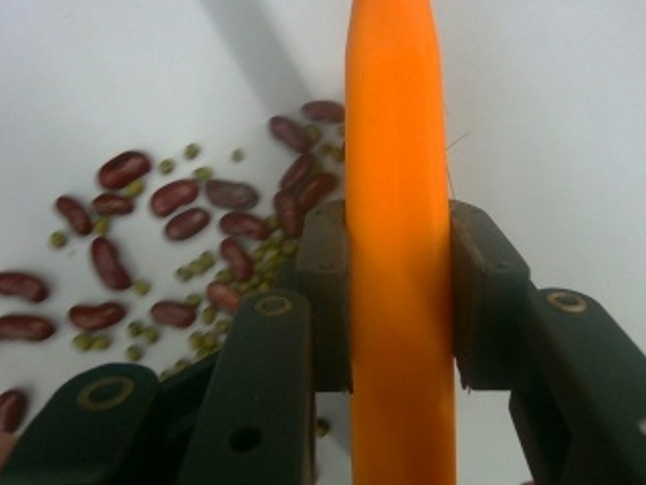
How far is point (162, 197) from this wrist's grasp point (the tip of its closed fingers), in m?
0.080

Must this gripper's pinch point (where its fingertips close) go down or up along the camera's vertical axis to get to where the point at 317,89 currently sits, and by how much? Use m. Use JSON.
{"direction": "up", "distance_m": 0.062}

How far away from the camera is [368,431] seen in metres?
0.084

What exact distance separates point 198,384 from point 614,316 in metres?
0.173

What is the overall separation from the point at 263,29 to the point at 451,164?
8.5 cm

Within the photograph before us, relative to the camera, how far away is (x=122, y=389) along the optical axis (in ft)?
0.206

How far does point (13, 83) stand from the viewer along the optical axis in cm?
14.4

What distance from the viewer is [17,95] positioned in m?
0.144

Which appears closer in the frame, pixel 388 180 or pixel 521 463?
pixel 388 180

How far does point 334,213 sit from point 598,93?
0.518ft

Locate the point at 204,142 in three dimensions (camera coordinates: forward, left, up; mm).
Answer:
(152, 39, 34)

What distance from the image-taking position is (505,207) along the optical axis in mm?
168

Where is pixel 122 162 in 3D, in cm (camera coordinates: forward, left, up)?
(14.4, 6.3, 2.5)

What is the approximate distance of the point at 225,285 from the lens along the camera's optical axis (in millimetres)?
146

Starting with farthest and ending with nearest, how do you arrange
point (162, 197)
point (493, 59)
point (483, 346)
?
point (493, 59) → point (162, 197) → point (483, 346)

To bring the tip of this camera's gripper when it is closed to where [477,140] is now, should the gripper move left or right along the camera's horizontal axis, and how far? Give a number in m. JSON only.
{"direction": "right", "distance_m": 0.043}

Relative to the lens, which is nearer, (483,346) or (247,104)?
(483,346)

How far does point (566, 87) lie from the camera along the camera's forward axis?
181 mm

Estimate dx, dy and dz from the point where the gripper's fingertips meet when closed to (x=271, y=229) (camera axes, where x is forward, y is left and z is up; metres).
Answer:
(0.039, 0.036, 0.011)

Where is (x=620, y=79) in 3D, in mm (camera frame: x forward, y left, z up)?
(187, -135, 74)

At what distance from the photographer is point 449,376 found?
8.5cm

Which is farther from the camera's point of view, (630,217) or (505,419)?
(630,217)

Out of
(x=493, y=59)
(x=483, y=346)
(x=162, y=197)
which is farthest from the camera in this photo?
(x=493, y=59)

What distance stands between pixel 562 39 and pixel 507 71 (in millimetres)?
34

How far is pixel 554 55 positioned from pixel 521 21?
0.020 meters

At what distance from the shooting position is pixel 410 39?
0.084 meters

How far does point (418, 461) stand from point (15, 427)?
0.117 meters
